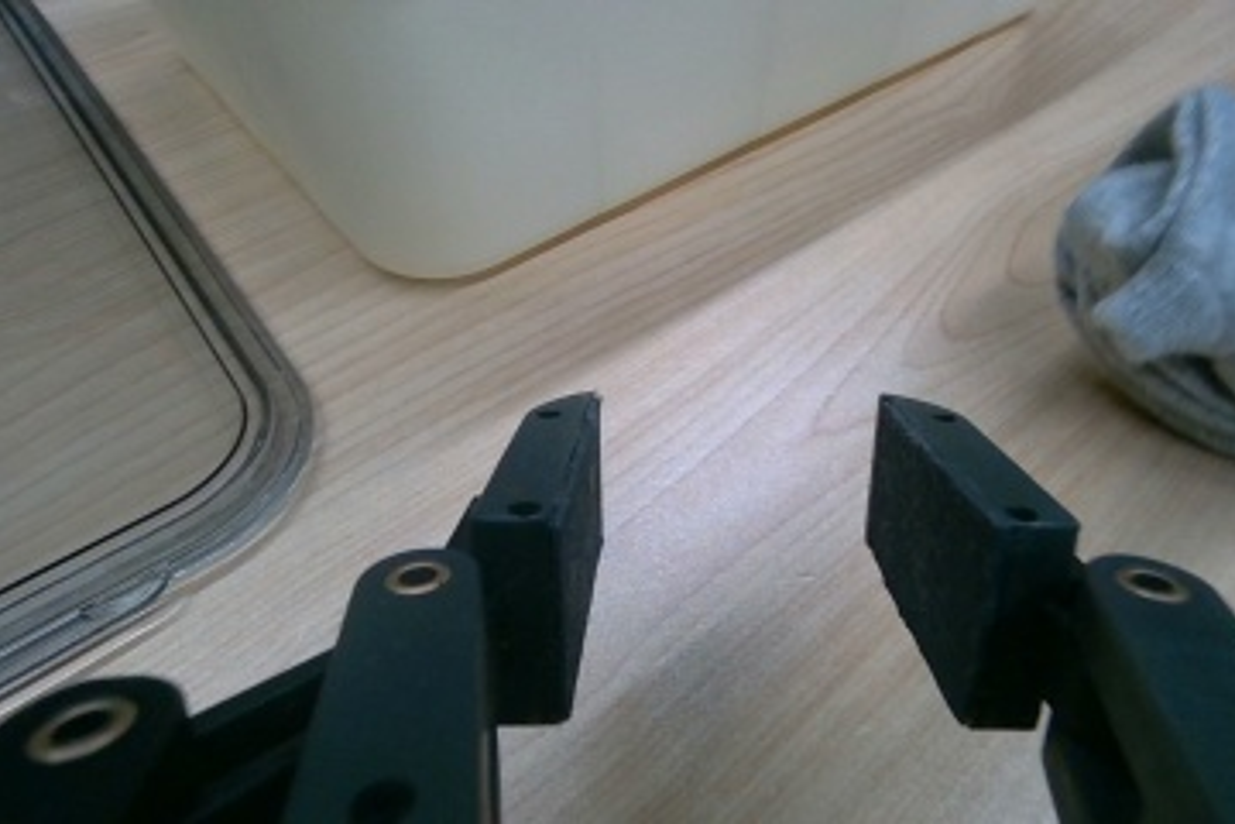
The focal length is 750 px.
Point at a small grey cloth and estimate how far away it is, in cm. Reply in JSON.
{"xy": [1229, 221], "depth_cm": 12.0}
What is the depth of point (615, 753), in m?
0.117
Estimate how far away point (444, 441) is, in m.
0.155
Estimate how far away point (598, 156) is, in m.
0.182
